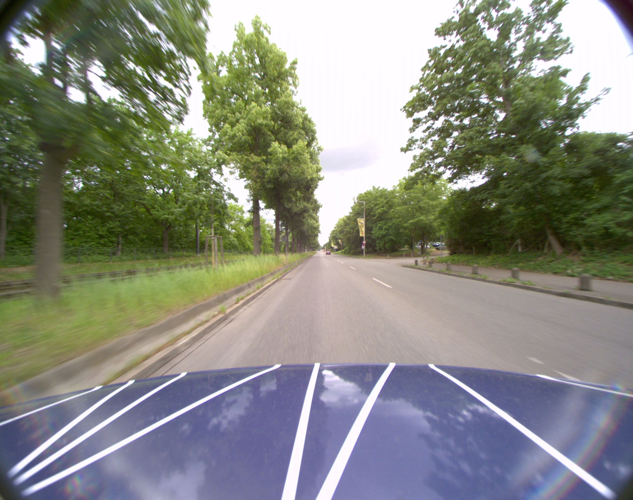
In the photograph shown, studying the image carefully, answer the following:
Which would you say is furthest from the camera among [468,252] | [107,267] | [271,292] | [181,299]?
[468,252]

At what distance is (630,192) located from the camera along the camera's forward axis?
1042cm

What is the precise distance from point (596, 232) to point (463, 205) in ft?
23.8

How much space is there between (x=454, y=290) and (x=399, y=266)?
13.0 meters

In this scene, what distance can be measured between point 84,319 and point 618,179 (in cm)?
1876

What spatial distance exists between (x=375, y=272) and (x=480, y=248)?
1043cm

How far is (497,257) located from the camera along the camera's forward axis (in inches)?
654

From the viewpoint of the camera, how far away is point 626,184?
9.95m

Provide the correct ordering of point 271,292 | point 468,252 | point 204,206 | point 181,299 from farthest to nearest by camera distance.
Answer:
point 468,252, point 204,206, point 271,292, point 181,299

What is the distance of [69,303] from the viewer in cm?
416

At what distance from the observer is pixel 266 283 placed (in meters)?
10.2

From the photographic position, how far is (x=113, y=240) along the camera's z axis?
20000 mm

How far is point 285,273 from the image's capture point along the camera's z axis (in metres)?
15.2

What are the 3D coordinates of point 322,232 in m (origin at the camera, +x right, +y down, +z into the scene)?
(1.23, -5.32, 59.92)

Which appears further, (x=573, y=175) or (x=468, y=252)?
(x=468, y=252)

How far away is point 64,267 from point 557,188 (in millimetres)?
30497

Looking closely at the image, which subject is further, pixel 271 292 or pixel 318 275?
pixel 318 275

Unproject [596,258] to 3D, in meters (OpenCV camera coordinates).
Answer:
(13.54, 0.31, 10.81)

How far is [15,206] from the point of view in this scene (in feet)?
50.2

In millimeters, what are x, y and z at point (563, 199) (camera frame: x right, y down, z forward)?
(13400, -2904, 12105)

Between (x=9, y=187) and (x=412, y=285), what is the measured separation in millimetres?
22223

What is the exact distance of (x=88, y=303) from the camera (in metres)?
4.39

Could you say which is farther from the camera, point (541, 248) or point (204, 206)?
point (541, 248)
